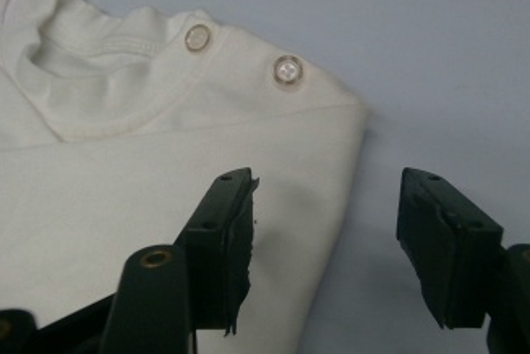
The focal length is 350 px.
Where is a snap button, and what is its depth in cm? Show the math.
Position in the image: (287, 64)
Endpoints: (274, 70), (302, 70)
Apparent size = 302 − 274 = 28 px
Real size ≈ 1.1 cm
Distance from the camera = focal length × real size / apparent size = 350 × 1.1 / 28 = 13.8 cm
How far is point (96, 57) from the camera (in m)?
0.155
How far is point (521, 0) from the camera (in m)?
0.164
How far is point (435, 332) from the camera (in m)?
0.112
